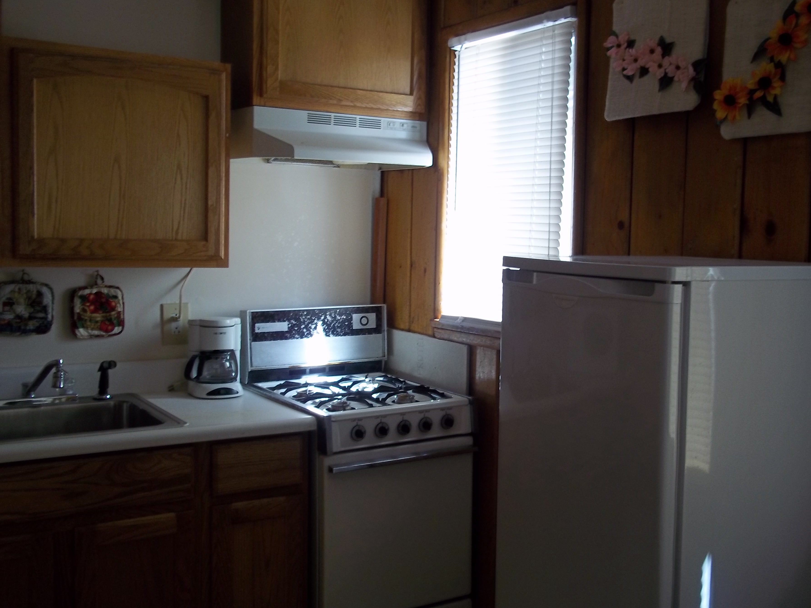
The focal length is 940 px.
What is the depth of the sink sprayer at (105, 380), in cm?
284.7
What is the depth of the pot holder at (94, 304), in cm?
288.7
